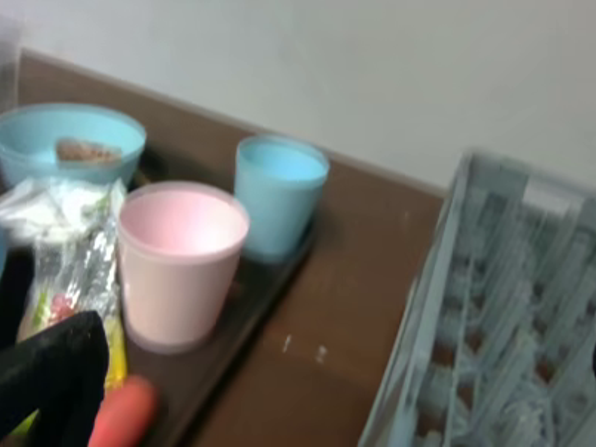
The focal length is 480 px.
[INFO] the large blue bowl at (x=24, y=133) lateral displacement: left 29.6 cm
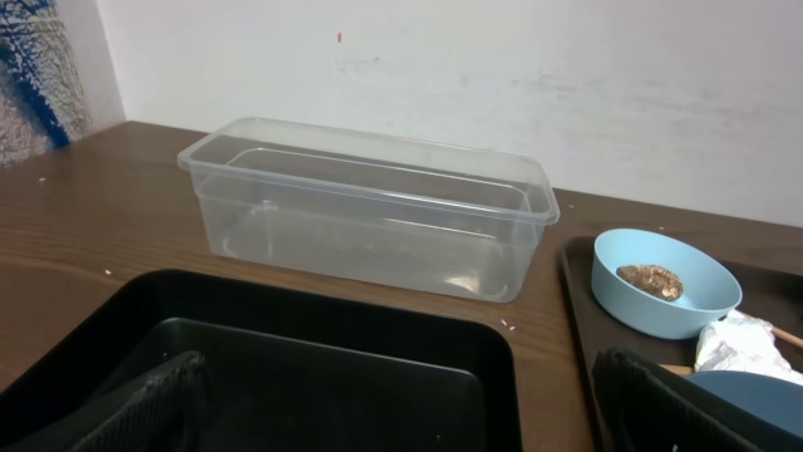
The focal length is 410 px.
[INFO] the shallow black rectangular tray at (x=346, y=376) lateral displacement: left 4.0 cm
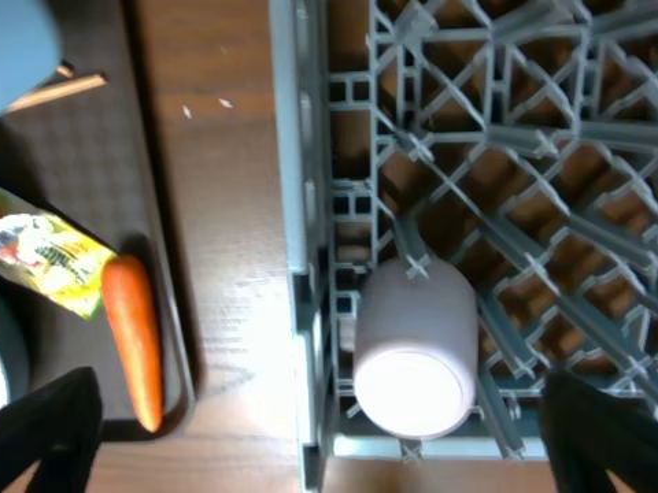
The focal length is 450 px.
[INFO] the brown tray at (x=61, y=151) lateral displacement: left 17.6 cm
